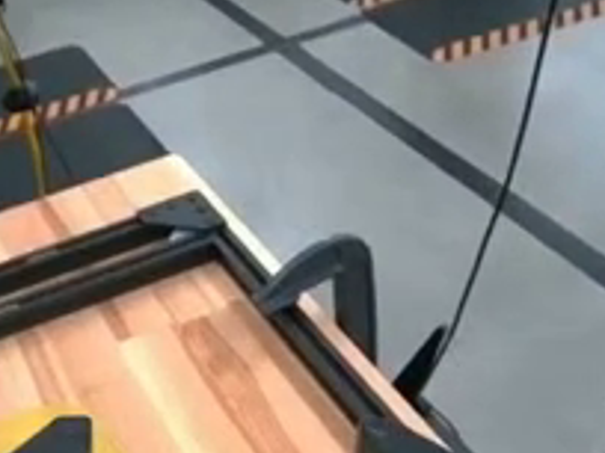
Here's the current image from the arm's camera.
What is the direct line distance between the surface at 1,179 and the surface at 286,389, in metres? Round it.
2.0m
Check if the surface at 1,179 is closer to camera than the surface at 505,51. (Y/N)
Y
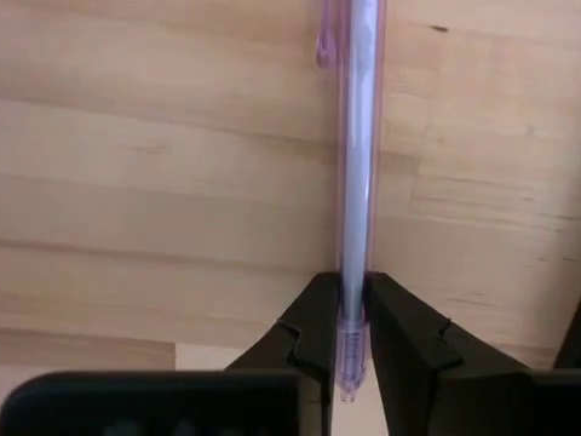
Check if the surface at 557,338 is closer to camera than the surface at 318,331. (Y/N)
N
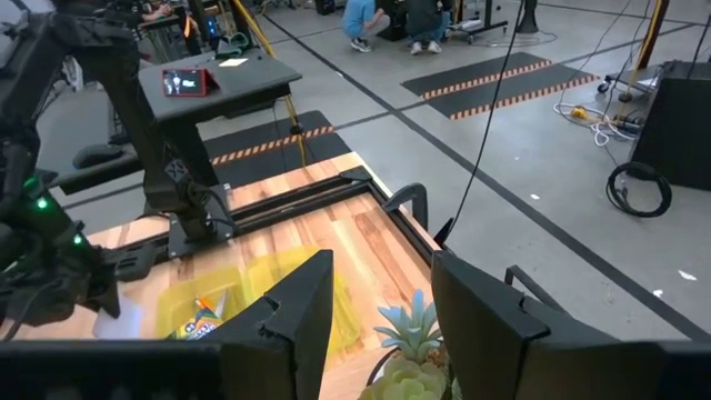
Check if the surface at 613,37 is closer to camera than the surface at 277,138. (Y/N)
N
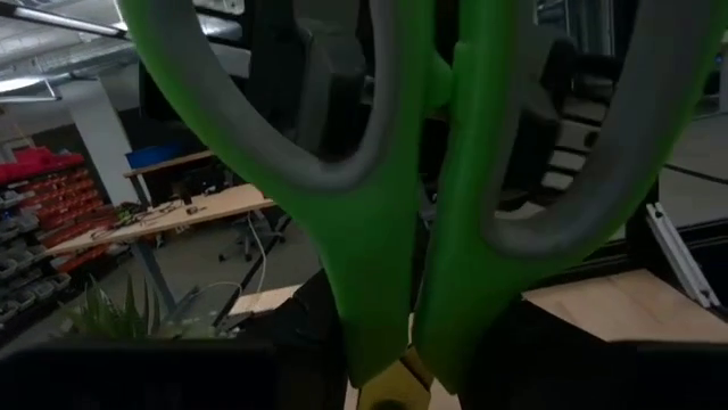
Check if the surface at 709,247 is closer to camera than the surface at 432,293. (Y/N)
N
